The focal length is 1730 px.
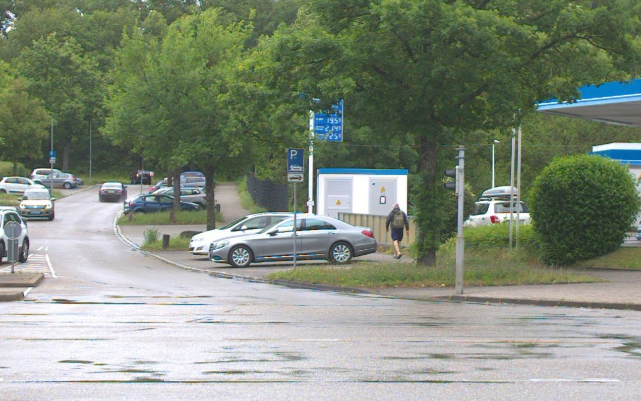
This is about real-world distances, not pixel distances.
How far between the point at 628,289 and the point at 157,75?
3295cm

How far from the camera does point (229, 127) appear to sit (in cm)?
6409

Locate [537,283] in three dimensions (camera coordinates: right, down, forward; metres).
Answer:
(4.95, 1.87, 39.29)

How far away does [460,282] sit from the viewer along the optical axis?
129 feet

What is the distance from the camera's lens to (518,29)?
37.5 meters

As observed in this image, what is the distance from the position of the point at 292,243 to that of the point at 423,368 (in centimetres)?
3332

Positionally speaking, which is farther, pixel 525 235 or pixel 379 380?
pixel 525 235

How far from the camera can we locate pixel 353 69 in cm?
3917

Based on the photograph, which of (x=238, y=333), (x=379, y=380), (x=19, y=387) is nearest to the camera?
(x=19, y=387)

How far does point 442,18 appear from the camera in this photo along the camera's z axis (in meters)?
37.4

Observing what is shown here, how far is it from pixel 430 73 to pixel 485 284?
5151 millimetres

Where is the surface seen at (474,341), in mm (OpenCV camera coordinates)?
(2022, 1838, 22686)

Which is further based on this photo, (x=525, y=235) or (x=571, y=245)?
(x=525, y=235)

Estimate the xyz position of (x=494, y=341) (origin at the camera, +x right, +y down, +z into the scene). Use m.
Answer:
(2.34, 1.88, 23.19)

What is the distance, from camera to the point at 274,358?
19.8m

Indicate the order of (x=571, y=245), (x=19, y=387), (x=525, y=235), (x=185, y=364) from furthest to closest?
1. (x=525, y=235)
2. (x=571, y=245)
3. (x=185, y=364)
4. (x=19, y=387)

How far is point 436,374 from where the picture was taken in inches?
704

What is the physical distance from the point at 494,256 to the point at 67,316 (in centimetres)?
1752

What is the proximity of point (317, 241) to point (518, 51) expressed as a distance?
562 inches

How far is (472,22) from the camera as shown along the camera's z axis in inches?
1456

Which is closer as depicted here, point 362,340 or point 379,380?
point 379,380

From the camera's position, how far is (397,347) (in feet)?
70.7

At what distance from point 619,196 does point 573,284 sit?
6001 millimetres
